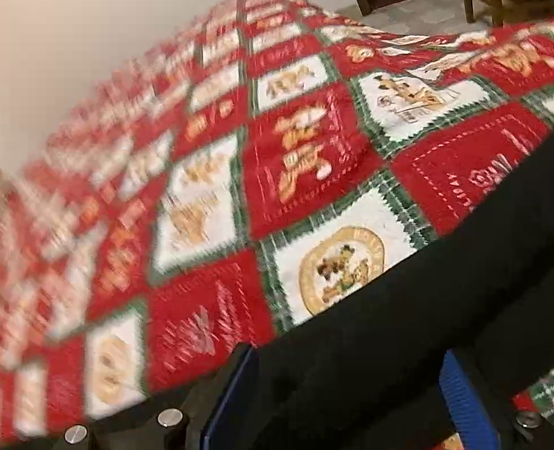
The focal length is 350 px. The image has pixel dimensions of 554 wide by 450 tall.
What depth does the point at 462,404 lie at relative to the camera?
0.073 meters

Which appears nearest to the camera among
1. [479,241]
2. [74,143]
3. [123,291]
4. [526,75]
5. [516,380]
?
[516,380]

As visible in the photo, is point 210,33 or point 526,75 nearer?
point 526,75

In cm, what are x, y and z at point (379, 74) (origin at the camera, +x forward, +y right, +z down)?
(28.5, 8.7, -13.9)

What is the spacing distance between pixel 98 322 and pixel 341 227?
0.767 feet

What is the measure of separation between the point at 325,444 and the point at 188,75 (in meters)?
0.587

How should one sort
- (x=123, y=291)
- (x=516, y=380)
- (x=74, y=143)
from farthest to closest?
(x=74, y=143) > (x=123, y=291) > (x=516, y=380)

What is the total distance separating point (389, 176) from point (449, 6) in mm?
2152

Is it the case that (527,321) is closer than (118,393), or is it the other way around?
(527,321)

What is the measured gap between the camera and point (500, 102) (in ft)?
0.576

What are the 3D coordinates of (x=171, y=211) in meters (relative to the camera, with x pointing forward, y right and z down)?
(0.304, -0.096, -0.013)

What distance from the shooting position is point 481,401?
0.065 meters

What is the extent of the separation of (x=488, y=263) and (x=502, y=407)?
0.068 metres

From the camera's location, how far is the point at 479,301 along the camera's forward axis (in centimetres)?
11.3

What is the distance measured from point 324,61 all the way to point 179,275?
26.4cm

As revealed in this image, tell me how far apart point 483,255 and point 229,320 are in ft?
0.473

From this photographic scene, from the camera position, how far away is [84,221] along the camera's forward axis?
0.428m

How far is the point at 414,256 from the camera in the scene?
0.474 feet

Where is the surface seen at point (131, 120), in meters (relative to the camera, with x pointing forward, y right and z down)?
(0.581, -0.274, -0.194)

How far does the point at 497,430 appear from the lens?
0.177 feet

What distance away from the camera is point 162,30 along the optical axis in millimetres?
1724

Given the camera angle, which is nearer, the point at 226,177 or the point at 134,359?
the point at 134,359

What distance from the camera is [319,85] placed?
0.316 meters
